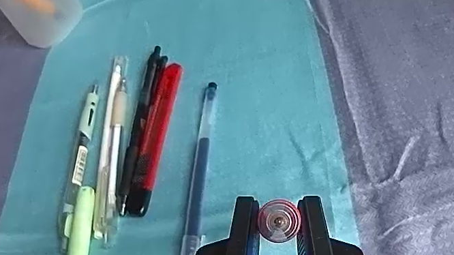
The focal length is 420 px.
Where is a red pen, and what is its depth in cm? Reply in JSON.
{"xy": [278, 223], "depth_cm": 11.4}
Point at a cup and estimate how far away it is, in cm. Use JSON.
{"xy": [38, 3], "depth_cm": 33.7}
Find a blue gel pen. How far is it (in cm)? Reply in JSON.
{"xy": [202, 167], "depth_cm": 25.1}
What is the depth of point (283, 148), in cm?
25.2
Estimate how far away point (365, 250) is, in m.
0.204
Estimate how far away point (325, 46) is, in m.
0.296
